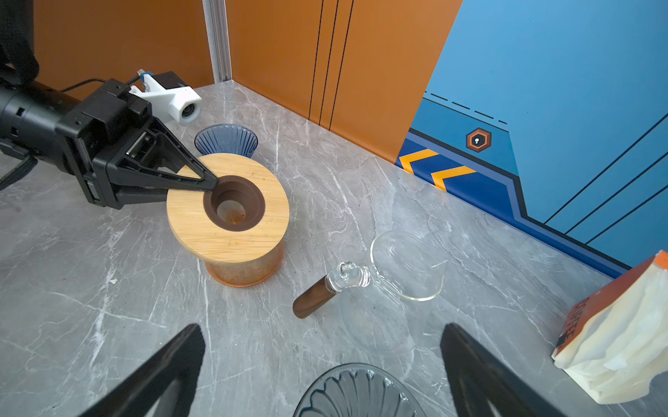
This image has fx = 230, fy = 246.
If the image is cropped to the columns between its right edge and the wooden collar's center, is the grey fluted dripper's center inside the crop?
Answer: yes
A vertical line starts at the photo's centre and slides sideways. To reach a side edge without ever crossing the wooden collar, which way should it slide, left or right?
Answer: right
